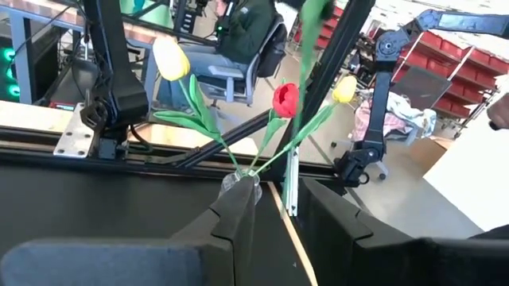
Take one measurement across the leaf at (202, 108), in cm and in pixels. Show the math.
True span ≈ 7.2 cm
Edges: (190, 81), (213, 131)
Span in the image = √((213 − 190)² + (131 − 81)²) = 55 px
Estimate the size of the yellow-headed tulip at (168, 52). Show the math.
True span ≈ 4.7 cm
Edges: (161, 36), (179, 77)
Span in the image = √((179 − 161)² + (77 − 36)²) = 45 px
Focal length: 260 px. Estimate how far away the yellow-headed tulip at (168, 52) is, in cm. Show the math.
Depth = focal length × true span / span in the image = 260 × 4.7 / 45 = 27.2 cm
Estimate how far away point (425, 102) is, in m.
2.524
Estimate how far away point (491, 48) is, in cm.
361.9
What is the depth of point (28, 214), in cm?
36.4
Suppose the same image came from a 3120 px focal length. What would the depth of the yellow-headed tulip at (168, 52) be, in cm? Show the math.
Depth = focal length × true span / span in the image = 3120 × 4.7 / 45 = 325.9 cm
